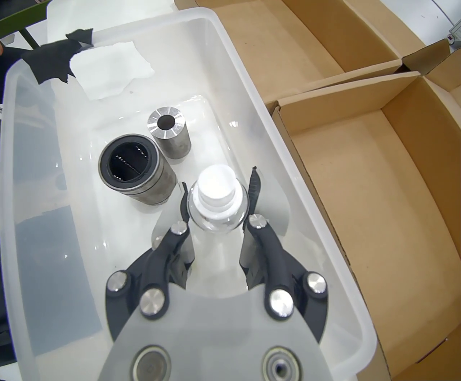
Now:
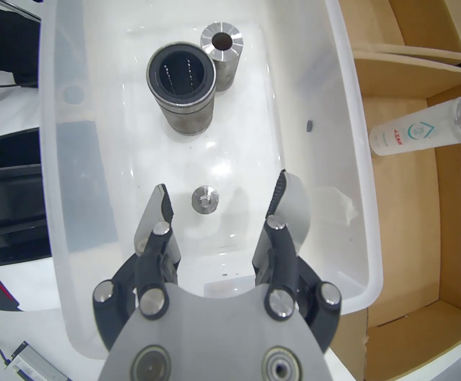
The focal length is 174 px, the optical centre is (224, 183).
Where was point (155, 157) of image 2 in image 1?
[128, 233]
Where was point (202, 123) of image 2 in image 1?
[164, 192]
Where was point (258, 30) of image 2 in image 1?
[205, 99]
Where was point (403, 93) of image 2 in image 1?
[352, 112]
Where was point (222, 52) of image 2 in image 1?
[168, 131]
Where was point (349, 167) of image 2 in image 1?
[299, 210]
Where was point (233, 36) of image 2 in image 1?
[175, 115]
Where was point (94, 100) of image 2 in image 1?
[68, 192]
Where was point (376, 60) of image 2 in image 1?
[307, 98]
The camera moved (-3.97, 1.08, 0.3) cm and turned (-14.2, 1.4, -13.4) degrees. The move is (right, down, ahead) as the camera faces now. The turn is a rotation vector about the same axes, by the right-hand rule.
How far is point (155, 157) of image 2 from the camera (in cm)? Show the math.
Match in image 1: (128, 233)
Lens distortion: small
Corrected for the turn = (128, 233) rotated by (14.2, -1.4, 13.4) degrees = (121, 166)
Parallax in x = 121 - 155 = -34 px
Pixels from centre = 121 - 224 = -103 px
Depth = (focal length * move right - pixels from centre * move ahead) / parallax = (174 * (-3.97) - (-103) * 0.3) / (-34) = (-690.78 - (-30.9)) / (-34) = -659.88 / (-34) = 19.4 cm
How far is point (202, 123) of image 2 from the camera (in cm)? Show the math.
Match in image 1: (164, 192)
Lens distortion: small
Corrected for the turn = (164, 192) rotated by (14.2, -1.4, 13.4) degrees = (162, 133)
Parallax in x = 162 - 202 = -40 px
Pixels from centre = 162 - 224 = -62 px
Depth = (focal length * move right - pixels from centre * move ahead) / parallax = (174 * (-3.97) - (-62) * 0.3) / (-40) = (-690.78 - (-18.6)) / (-40) = -672.18 / (-40) = 16.8 cm
